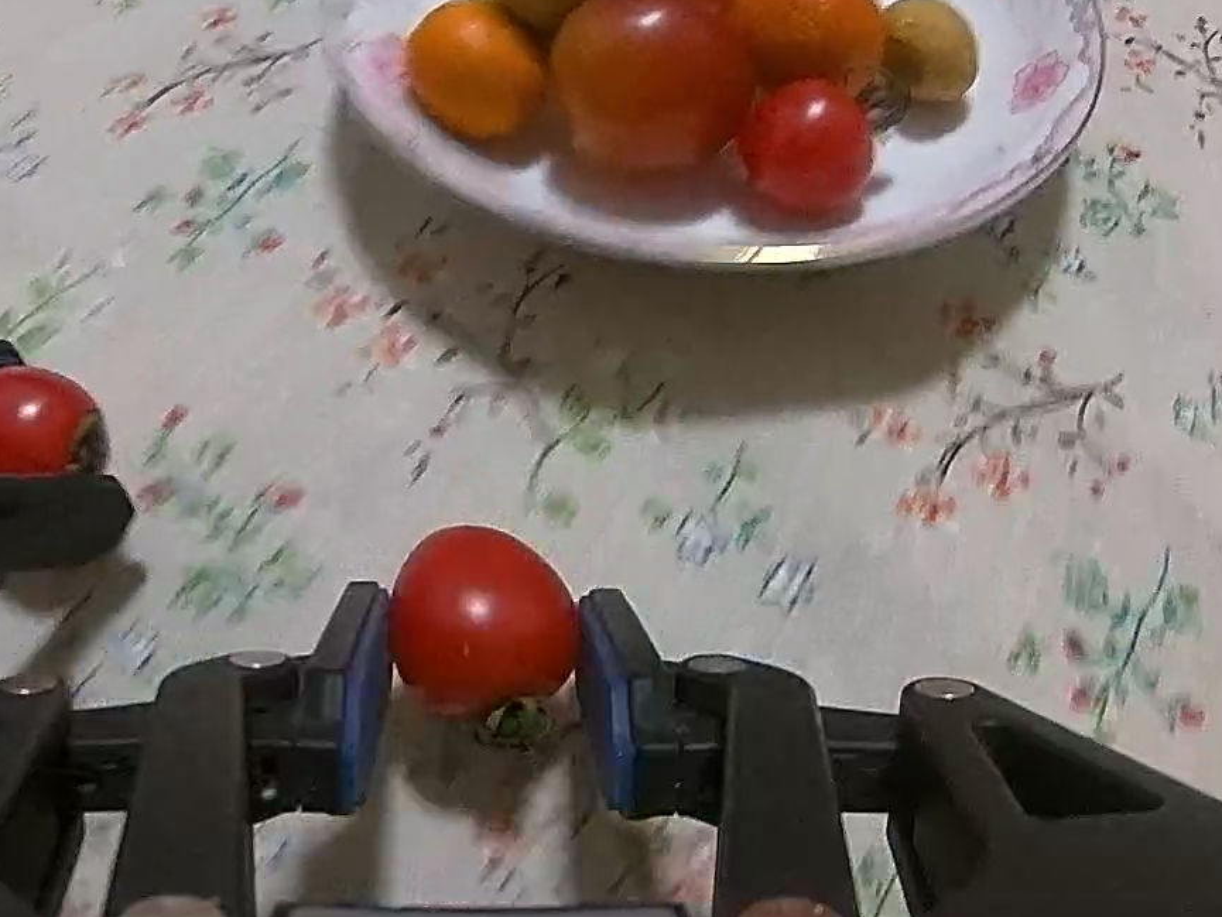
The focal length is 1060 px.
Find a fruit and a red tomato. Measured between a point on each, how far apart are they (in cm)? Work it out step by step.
Fruit: at (653, 72), depth ≈ 19.8 cm
Red tomato: at (481, 613), depth ≈ 13.8 cm
Offset across the image ≈ 9.6 cm
Depth offset = 19.8 - 13.8 = 6.0 cm
Straight-line distance = √(offset across the image² + depth offset²) = √(9.6² + 6.0²) = 11.3 cm
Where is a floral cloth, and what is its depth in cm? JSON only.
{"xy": [1211, 455], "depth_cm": 17.8}
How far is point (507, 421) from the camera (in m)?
0.206
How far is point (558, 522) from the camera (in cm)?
19.4
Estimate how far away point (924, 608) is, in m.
0.173
